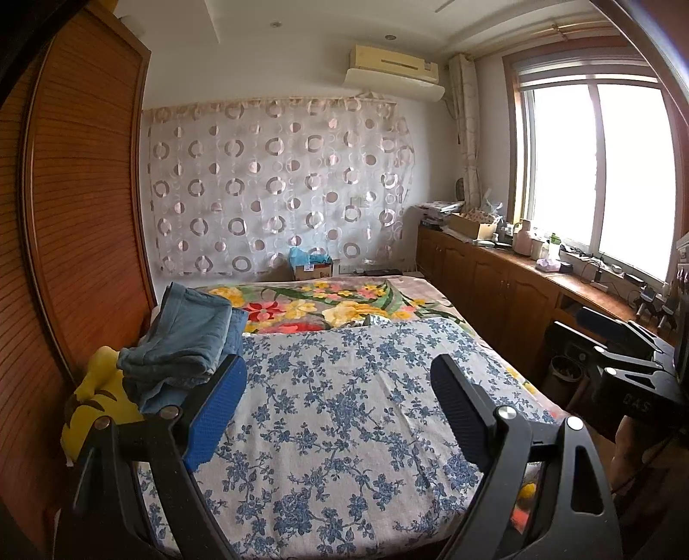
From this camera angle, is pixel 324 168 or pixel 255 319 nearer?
pixel 255 319

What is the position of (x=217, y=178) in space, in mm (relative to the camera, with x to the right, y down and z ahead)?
(-903, -840, 1735)

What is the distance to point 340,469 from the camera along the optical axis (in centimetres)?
28.3

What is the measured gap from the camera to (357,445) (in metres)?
0.320

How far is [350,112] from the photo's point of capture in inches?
70.06

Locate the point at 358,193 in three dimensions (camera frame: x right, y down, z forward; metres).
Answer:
(0.167, -0.776, 2.043)

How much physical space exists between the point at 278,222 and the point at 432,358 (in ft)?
5.747

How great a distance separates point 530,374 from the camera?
1.226m

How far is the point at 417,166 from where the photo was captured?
6.733 ft

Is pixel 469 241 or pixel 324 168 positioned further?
pixel 324 168

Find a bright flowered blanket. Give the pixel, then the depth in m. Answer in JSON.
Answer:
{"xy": [326, 302], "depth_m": 1.312}

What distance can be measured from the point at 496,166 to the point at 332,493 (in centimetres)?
225.2

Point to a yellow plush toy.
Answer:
(94, 396)

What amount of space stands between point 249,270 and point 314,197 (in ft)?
2.535

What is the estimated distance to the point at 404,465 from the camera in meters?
0.285

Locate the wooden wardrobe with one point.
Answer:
[78,215]

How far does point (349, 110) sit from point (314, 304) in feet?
5.191

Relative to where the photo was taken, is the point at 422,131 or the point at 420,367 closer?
the point at 420,367

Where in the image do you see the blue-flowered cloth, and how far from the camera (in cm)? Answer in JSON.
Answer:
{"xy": [344, 409], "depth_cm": 38.4}

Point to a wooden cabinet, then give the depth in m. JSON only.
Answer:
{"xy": [517, 280], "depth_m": 1.333}

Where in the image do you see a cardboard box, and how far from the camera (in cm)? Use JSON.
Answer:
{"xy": [317, 270], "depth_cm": 199.4}

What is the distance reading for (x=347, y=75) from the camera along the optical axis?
153.8 cm

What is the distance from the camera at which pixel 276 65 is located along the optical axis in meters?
1.507
